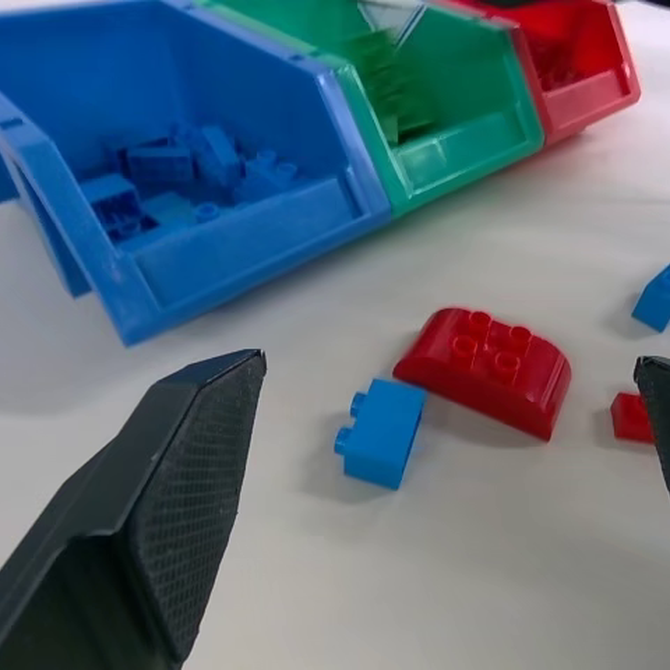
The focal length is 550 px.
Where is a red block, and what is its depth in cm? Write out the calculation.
Pixel: (489, 366)
Edge pixels: (419, 335), (564, 396)
Apparent span = sqrt((564 - 419)^2 + (396 - 335)^2) = 157 px
Actual span ≈ 5.9 cm
Distance from the camera = focal length * actual span / apparent span = 550 * 5.9 / 157 = 20.7 cm
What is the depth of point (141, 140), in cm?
29.7
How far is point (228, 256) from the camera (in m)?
0.20
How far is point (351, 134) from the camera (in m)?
0.23
